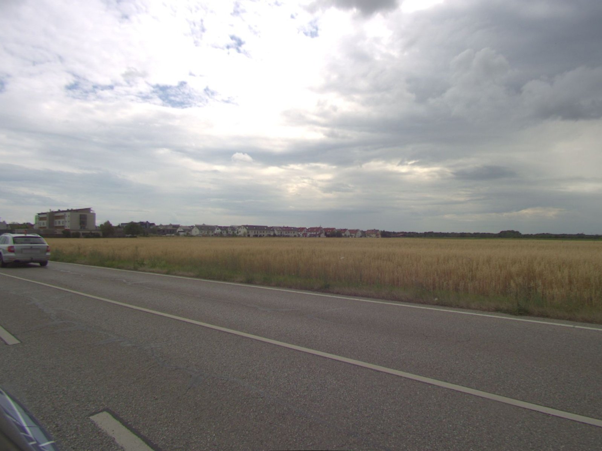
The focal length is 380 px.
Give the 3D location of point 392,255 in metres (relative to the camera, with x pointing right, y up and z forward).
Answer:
(2.91, -0.90, 11.80)

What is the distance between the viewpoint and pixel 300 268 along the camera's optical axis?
11.5 metres

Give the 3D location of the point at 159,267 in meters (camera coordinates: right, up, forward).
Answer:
(-5.97, -1.72, 16.11)

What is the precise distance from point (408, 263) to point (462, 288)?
1.74m

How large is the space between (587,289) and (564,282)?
0.47 m

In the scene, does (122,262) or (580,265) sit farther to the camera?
(122,262)

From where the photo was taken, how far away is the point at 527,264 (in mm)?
8835

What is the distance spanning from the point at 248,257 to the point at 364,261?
15.6 feet

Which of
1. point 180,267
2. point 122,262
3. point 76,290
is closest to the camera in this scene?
point 76,290

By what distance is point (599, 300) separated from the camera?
23.4 ft

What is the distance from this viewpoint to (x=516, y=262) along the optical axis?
9269 mm

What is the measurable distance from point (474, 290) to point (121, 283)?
10022mm

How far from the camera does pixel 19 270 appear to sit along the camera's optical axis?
16626 millimetres

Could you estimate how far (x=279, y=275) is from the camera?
1252cm

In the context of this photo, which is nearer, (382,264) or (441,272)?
(441,272)

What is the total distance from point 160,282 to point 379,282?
699 cm

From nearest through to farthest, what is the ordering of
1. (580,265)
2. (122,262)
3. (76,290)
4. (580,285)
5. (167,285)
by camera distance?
1. (580,285)
2. (580,265)
3. (76,290)
4. (167,285)
5. (122,262)

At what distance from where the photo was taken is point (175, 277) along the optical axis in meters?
14.1

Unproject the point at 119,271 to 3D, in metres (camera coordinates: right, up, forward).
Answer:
(-7.78, -1.92, 16.38)

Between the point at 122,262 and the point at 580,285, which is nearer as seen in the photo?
the point at 580,285

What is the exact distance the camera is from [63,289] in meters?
10.4

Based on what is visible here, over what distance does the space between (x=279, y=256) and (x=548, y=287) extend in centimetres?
869

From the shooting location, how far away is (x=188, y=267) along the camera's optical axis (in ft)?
51.3
